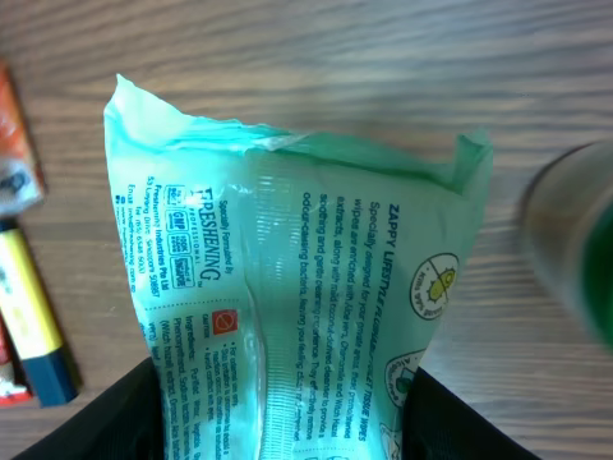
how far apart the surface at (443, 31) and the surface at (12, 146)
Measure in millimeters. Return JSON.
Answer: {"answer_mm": 218}
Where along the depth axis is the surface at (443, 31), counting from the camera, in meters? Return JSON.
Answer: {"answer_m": 0.170}
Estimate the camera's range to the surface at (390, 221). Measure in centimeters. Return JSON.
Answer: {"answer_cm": 7.2}
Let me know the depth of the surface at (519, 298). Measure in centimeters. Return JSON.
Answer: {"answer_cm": 19.0}
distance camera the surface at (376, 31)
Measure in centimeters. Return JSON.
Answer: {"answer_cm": 17.5}
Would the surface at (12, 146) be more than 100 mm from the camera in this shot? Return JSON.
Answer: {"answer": true}
